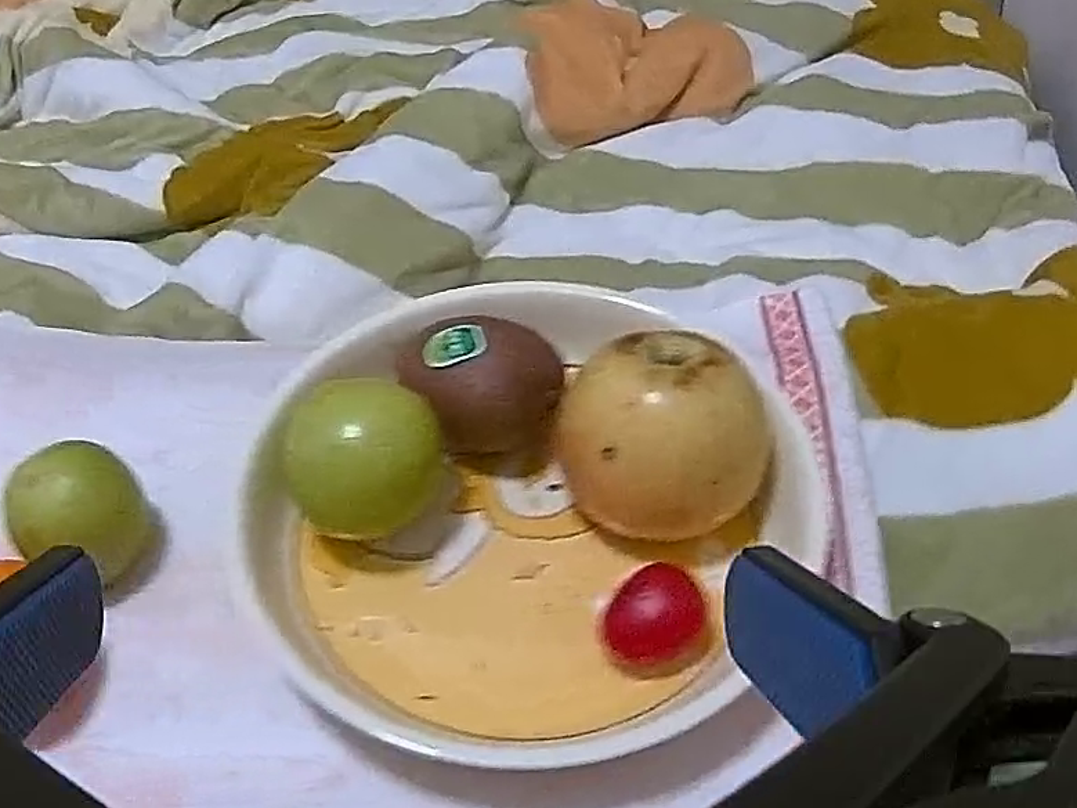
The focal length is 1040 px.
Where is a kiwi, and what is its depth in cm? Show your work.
Position in the image: (487, 378)
Edges: (443, 321), (535, 444)
Span in pixels = sqrt((535 - 443)^2 + (444 - 321)^2) = 154 px
Real span ≈ 5.6 cm
Depth = focal length * real span / span in pixels = 1040 * 5.6 / 154 = 37.8 cm
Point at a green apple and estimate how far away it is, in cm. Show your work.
Position in the image: (364, 446)
Edges: (281, 459), (443, 459)
Span in pixels = 443 - 281 = 162 px
Real span ≈ 5.4 cm
Depth = focal length * real span / span in pixels = 1040 * 5.4 / 162 = 34.7 cm
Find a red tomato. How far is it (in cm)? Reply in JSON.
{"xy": [656, 614], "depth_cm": 30.3}
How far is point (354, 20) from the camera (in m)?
1.053
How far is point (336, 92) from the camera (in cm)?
94.6
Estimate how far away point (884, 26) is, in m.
0.951
